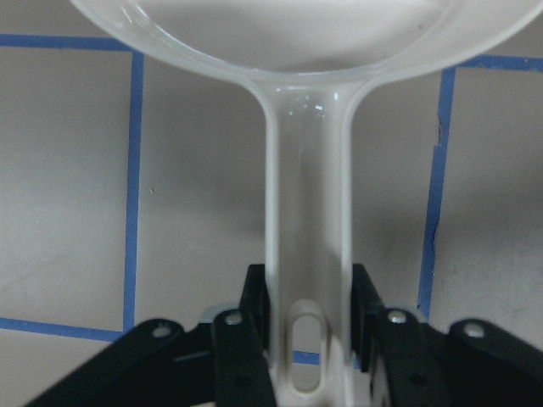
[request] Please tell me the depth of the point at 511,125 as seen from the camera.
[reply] 29.6 cm, roughly.
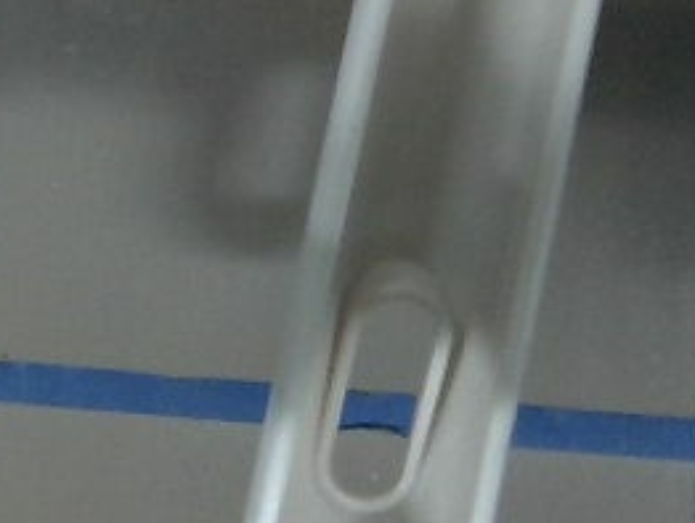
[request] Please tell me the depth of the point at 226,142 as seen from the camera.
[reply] 24.2 cm, roughly.
